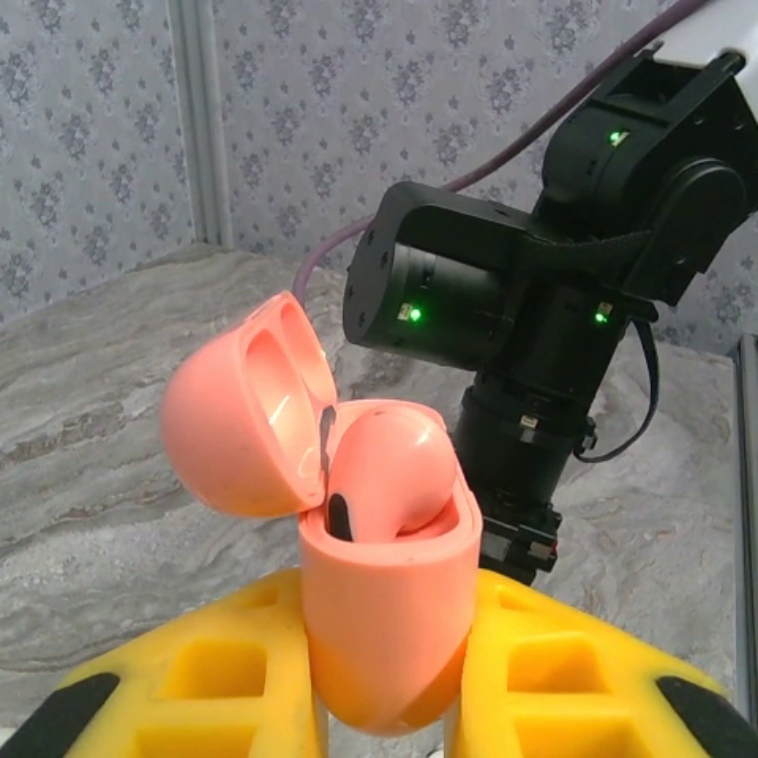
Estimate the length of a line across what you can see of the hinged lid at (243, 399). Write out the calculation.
Real span: about 2.1 cm
Edges: (217, 336), (292, 514)
Span in the image = sqrt((292 - 217)^2 + (514 - 336)^2) = 193 px
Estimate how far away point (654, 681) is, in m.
0.061
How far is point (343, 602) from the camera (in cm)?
6.5
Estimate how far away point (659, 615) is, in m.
0.363
